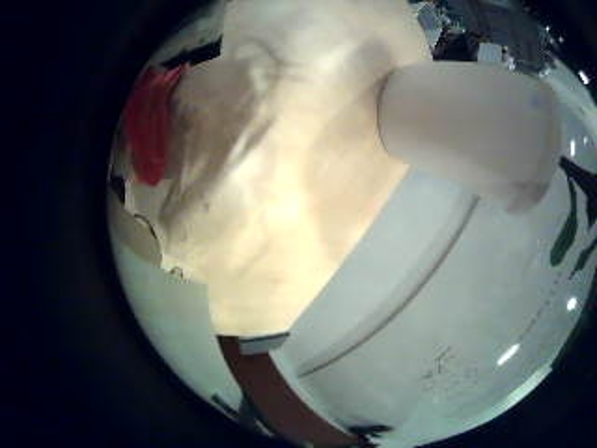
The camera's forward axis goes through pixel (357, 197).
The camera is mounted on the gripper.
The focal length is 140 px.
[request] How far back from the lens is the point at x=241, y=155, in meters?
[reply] 0.100 m
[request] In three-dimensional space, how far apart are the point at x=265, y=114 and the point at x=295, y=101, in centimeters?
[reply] 3.1 cm
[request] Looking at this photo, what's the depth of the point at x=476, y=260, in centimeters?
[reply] 44.7 cm
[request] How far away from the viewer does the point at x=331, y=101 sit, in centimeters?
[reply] 13.0 cm
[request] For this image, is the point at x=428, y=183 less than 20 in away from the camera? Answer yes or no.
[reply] No
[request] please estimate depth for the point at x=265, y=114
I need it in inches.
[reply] 3.9 in
